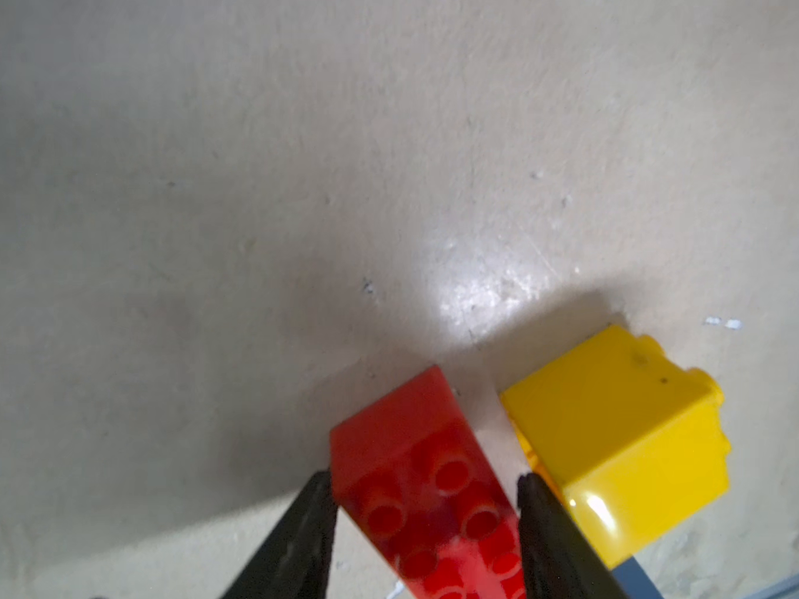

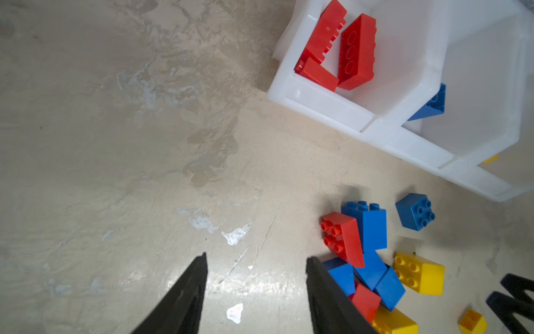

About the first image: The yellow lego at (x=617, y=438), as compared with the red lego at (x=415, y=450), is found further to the right in the image.
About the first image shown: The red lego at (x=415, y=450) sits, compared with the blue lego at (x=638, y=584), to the left in the photo.
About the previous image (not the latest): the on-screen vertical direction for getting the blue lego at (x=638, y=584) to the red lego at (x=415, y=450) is up
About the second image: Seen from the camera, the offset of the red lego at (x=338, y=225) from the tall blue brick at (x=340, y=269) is 8 millimetres to the left, 48 millimetres up and 14 millimetres back.
